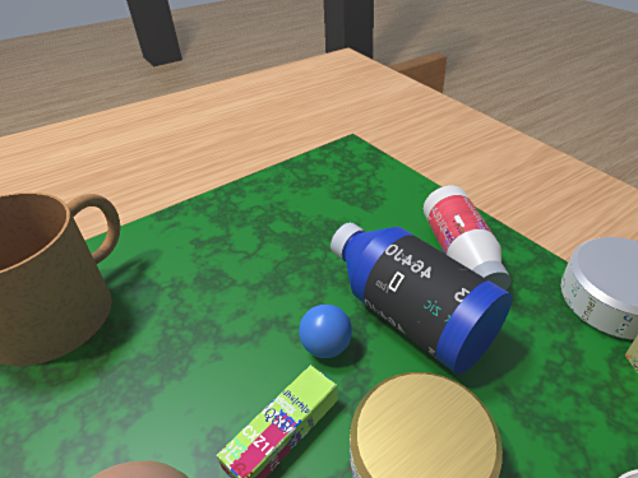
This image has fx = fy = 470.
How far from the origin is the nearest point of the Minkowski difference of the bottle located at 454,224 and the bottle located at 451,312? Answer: 8 millimetres
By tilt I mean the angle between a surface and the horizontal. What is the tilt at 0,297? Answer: 90 degrees
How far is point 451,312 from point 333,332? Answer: 80 millimetres
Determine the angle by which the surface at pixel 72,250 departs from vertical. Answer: 0 degrees
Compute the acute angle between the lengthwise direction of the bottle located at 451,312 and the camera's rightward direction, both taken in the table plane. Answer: 49 degrees
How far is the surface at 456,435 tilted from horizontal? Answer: 0 degrees
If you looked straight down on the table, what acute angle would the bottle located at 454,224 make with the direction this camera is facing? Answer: 6 degrees
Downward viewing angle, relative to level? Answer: 41 degrees
